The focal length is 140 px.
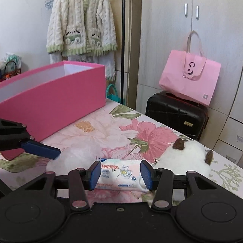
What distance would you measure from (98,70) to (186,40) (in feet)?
2.269

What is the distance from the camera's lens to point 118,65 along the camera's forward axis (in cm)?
120.8

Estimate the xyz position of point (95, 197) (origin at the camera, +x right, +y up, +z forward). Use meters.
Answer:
(-0.035, -0.101, 0.163)

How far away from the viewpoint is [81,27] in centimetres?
81.5

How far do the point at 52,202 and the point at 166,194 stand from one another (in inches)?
2.21

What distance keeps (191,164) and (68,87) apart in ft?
0.814

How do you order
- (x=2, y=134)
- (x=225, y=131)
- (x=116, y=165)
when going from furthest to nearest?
(x=225, y=131)
(x=116, y=165)
(x=2, y=134)

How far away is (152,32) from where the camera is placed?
78.0 centimetres

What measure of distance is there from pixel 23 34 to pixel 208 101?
66.30 inches

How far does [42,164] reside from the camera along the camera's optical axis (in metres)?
0.200

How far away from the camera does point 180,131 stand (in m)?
0.717

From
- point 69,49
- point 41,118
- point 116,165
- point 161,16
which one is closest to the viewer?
point 116,165

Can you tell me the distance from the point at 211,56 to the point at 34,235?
917mm

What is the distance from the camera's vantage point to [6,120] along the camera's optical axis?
145mm

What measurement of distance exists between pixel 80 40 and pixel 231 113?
1125 mm

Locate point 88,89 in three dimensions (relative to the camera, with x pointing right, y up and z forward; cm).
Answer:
(-7.4, 7.3, 30.5)

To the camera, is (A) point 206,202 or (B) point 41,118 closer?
(A) point 206,202

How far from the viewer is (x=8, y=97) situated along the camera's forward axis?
0.986 feet

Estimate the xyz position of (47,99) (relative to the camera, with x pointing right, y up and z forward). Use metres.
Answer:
(-0.136, 0.042, 0.229)

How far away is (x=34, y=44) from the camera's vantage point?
1102mm

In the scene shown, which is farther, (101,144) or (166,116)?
(166,116)

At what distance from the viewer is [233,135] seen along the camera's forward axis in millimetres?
708

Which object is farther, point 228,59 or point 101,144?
point 228,59
